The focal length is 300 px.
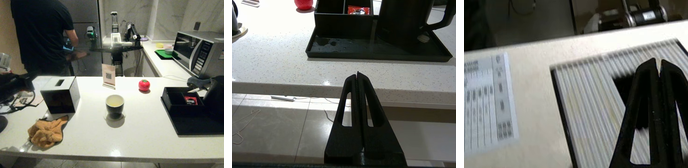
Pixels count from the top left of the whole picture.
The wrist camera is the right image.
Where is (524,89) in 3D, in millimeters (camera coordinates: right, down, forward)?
(-78, 9, 501)

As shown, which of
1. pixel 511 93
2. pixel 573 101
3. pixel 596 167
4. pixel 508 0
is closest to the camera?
pixel 596 167

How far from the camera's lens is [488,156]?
0.410m

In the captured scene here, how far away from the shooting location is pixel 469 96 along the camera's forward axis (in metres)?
0.503

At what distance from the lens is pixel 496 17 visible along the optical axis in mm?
1820

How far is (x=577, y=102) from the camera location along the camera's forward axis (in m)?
0.259

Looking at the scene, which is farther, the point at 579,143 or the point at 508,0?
the point at 508,0

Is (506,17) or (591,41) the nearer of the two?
(591,41)

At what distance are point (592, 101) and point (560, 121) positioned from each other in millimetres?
190

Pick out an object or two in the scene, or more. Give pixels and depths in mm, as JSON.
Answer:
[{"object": "tissue box", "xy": [595, 101], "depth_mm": 258}]

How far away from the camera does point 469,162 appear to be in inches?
16.08

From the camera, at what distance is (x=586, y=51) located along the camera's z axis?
0.558 metres

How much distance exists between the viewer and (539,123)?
44.3 cm

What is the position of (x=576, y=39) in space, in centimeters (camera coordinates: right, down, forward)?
(0.3, -8.4, 59.0)

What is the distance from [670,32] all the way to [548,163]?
1.129 feet

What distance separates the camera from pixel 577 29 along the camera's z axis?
1.939 meters

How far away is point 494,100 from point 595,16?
1350 mm
